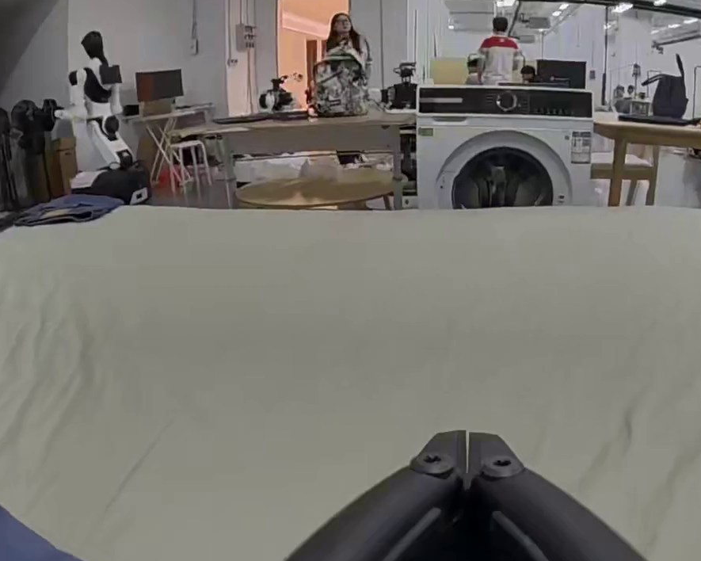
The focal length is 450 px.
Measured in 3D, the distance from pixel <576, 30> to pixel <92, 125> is 759 cm.
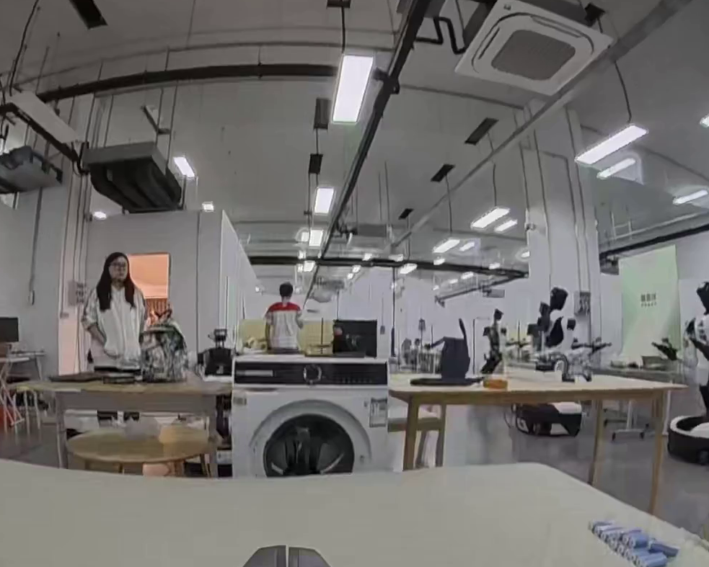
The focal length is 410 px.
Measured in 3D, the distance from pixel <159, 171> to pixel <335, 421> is 521 cm.
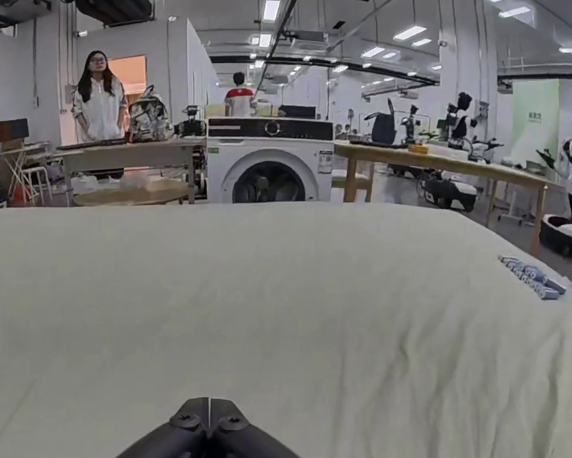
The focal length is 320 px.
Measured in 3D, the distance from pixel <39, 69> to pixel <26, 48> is 60 cm.
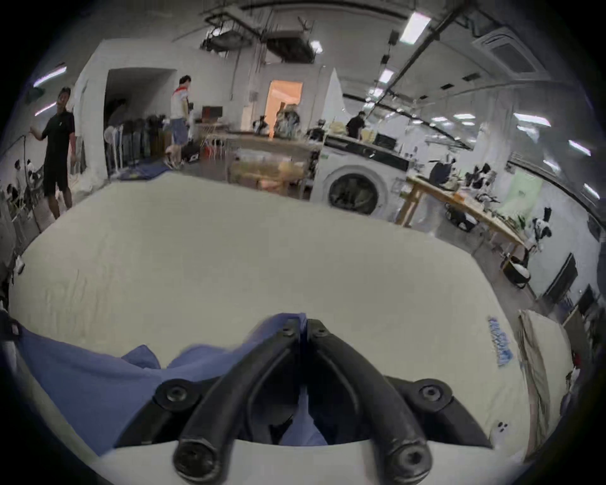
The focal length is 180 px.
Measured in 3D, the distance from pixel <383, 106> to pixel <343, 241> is 809 cm.
